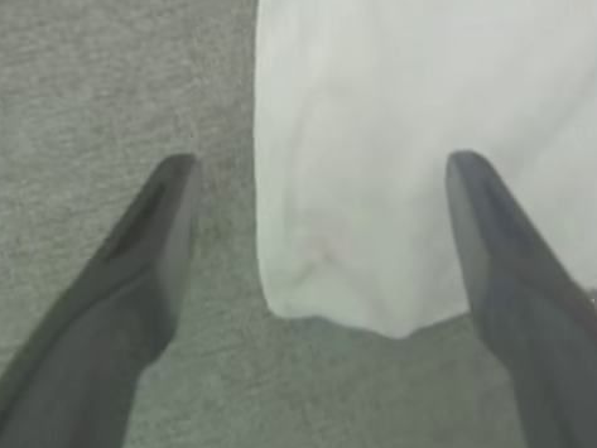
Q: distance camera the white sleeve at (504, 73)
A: 12.9 centimetres
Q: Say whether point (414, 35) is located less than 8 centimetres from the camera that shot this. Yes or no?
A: No
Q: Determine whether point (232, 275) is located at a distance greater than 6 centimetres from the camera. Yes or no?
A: Yes
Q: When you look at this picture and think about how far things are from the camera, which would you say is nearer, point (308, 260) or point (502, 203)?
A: Point (502, 203)
